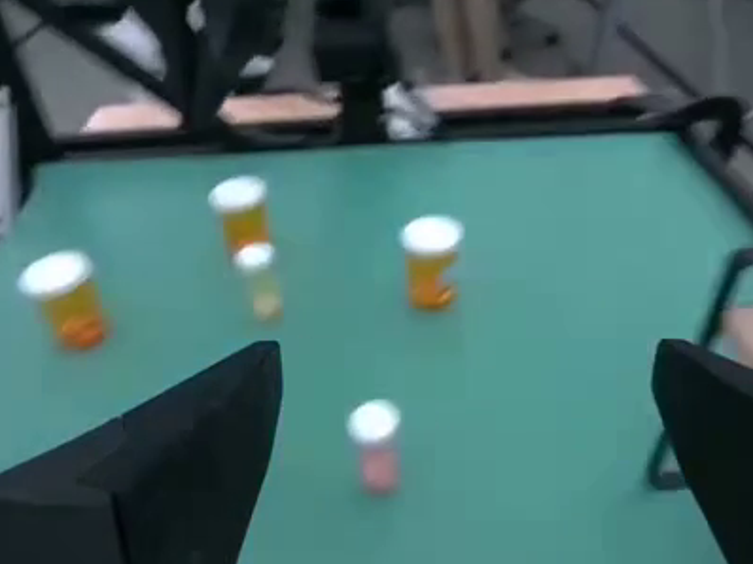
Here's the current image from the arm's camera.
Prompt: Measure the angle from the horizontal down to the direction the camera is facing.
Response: 42 deg

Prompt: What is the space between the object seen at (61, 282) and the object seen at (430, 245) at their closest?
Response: 232 mm

